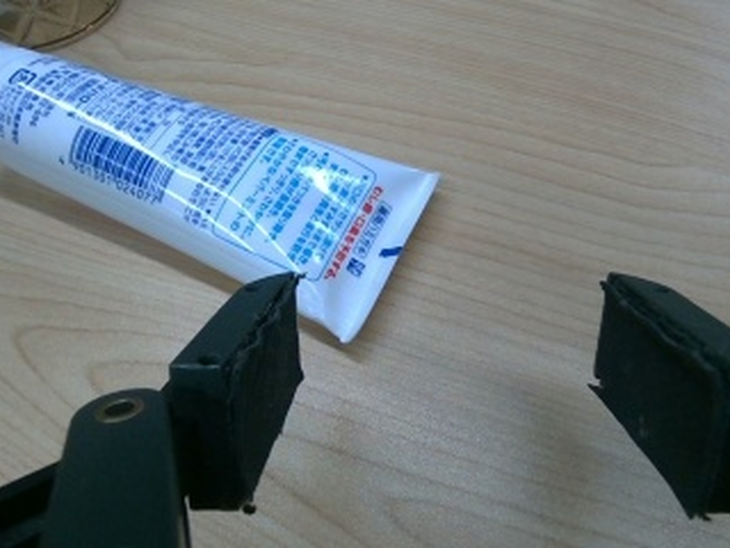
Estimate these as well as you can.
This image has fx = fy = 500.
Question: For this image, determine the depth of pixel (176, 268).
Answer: 6.2 inches

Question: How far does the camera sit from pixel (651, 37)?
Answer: 7.5 inches

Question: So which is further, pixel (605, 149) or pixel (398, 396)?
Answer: pixel (605, 149)

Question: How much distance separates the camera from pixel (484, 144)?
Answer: 6.7 inches

